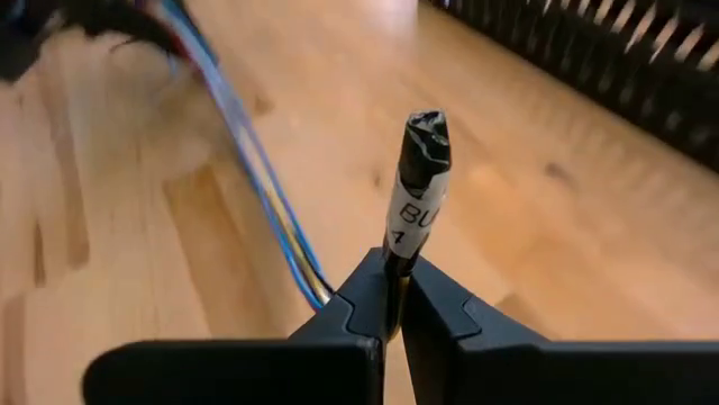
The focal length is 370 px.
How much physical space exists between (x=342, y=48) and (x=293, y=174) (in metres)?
0.130

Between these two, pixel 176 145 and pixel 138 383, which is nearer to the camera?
pixel 138 383

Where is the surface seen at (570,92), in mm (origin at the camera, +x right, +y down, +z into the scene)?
(142, -74, 245)

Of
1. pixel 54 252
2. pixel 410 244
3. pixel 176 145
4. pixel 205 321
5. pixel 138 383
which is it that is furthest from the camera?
pixel 176 145

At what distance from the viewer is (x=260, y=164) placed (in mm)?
223

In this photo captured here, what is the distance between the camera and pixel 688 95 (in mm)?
192

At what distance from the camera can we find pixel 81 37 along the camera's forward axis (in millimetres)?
322

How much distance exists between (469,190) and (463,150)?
3.1cm

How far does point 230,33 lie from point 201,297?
0.779ft

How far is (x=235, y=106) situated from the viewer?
25.7 centimetres

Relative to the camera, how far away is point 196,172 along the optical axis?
0.223 meters

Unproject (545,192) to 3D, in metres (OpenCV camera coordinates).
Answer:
(0.103, -0.005, 0.201)

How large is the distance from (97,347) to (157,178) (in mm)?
99

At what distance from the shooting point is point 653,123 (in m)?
0.213

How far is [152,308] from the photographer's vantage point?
0.175m

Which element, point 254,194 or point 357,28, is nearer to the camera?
point 254,194

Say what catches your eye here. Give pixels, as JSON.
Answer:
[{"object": "wires", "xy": [253, 168]}, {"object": "white label", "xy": [413, 209]}]

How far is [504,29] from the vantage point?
0.872 ft
